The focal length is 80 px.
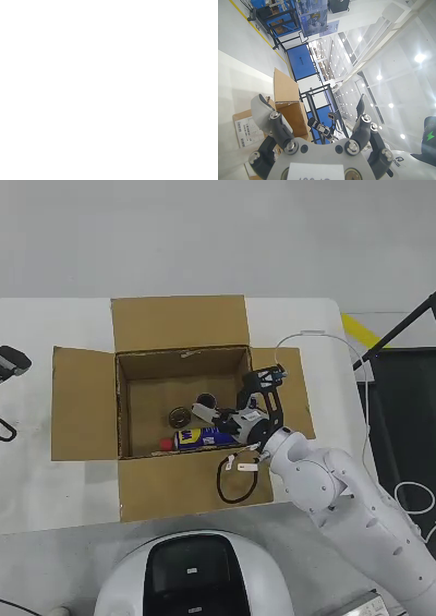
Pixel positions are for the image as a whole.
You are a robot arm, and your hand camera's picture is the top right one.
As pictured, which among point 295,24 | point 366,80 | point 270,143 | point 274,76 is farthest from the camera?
point 366,80

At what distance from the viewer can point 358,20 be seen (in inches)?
133.09

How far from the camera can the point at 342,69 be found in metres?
5.87

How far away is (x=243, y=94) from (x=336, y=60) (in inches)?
234.45

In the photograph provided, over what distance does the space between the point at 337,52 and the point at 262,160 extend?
20.385 feet

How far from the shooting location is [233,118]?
0.25 metres

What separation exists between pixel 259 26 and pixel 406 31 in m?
5.80

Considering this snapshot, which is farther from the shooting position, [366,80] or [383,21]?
[366,80]

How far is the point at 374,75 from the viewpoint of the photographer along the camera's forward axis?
180.88 inches

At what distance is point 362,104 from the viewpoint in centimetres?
10.4

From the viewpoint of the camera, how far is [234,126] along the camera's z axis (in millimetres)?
250

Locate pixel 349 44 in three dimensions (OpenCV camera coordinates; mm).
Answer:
(1638, -2831, 4812)

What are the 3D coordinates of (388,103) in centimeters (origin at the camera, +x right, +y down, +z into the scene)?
(360.7, 63.9, 427.2)

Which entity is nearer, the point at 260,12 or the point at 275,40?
the point at 260,12

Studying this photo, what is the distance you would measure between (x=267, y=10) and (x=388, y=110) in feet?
20.68

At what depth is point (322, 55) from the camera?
5.54m

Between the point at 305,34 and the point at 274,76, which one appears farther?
the point at 305,34

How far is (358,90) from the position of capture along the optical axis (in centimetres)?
560.6

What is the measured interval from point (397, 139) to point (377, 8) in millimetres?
6386

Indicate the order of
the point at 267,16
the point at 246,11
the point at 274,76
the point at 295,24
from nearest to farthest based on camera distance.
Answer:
the point at 274,76 → the point at 246,11 → the point at 267,16 → the point at 295,24

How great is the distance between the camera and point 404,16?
9.350 feet

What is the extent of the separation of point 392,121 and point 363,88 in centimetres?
244.2

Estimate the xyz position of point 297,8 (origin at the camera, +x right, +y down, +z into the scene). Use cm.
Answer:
(-59.9, -199.5, 181.8)
